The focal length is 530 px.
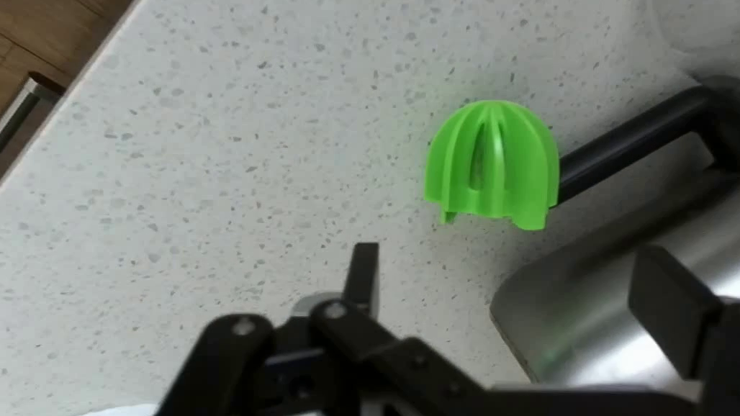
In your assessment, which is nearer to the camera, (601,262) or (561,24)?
(561,24)

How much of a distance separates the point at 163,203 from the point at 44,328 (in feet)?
0.304

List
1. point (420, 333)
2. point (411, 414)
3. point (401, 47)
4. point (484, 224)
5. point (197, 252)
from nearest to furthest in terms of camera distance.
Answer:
1. point (411, 414)
2. point (401, 47)
3. point (197, 252)
4. point (484, 224)
5. point (420, 333)

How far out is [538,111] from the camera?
0.256 meters

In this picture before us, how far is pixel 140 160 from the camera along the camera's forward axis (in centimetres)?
22.6

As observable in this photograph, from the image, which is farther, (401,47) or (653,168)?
(653,168)

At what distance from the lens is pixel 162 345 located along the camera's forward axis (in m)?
0.291

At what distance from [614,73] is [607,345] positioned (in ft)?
0.432

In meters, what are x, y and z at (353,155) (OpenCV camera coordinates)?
(-0.008, -0.025, 0.247)

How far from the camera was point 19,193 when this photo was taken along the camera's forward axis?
0.223 m

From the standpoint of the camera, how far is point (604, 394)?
93 mm

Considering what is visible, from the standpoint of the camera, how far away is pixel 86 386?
0.295m

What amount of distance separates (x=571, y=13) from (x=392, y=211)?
0.412 ft

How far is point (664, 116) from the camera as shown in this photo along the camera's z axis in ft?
0.817

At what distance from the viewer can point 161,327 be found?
0.283 m

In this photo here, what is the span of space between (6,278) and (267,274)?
112 millimetres

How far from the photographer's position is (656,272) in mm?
141

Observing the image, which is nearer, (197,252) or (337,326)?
(337,326)

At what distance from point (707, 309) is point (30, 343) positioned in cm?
29.0

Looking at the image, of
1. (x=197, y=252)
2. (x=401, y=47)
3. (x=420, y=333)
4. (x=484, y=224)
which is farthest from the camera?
(x=420, y=333)

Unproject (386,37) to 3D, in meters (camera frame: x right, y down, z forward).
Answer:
(0.007, -0.070, 0.218)

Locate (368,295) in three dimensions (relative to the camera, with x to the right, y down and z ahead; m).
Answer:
(0.000, 0.021, 0.127)

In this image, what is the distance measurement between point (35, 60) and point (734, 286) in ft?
3.870
